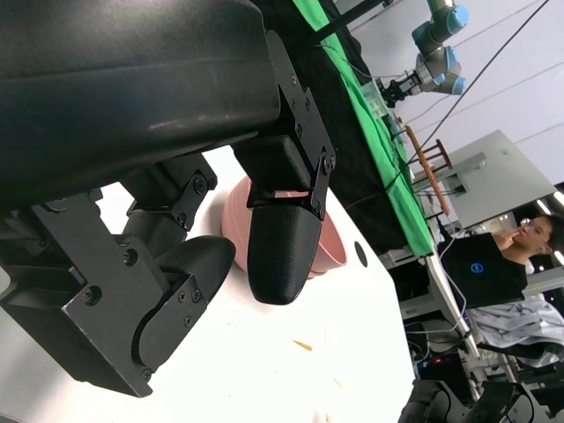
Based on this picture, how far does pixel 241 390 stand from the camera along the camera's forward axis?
0.27 m

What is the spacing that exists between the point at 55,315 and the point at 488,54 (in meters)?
2.54

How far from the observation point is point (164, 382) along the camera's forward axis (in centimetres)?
21.3

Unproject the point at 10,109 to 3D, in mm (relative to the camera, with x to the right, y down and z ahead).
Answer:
(-39, -15, 49)

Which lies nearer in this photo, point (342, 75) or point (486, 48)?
point (342, 75)

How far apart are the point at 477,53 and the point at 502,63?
0.20 m

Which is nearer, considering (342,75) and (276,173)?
(276,173)

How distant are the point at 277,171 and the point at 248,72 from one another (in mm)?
48

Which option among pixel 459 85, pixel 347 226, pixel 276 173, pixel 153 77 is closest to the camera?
pixel 153 77

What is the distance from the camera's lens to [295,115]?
0.387 feet

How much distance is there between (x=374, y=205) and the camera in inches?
45.43

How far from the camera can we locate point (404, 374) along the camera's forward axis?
2.100 ft

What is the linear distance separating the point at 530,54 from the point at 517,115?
0.38 metres

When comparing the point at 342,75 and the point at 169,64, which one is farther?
the point at 342,75

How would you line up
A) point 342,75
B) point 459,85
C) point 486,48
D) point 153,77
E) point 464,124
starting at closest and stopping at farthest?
point 153,77 → point 342,75 → point 459,85 → point 486,48 → point 464,124

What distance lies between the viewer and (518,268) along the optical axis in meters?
1.66

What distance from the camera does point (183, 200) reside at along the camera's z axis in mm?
137

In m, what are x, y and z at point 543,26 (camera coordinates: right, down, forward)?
(1.478, -1.066, 1.996)

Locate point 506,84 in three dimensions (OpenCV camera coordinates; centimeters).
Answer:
(138.9, -80.8, 219.1)

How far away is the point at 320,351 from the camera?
15.90 inches

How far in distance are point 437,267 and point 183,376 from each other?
1507 millimetres

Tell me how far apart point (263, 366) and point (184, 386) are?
92 mm

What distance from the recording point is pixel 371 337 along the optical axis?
57.5 centimetres
